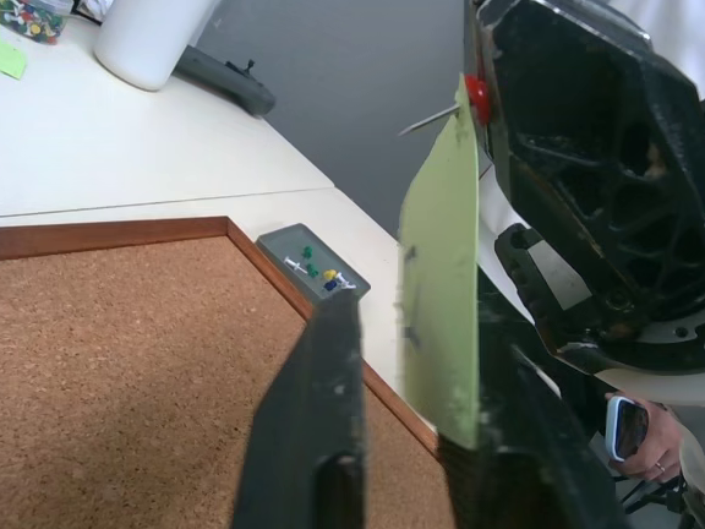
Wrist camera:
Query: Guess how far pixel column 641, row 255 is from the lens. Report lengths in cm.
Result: 8.9 cm.
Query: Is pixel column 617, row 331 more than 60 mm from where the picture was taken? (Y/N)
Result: Y.
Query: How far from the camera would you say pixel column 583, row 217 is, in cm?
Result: 8.2 cm.
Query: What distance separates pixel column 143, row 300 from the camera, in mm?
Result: 245 mm.
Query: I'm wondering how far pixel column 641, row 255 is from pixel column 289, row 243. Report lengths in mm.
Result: 357 mm.
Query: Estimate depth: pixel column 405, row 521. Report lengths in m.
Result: 0.243 m.
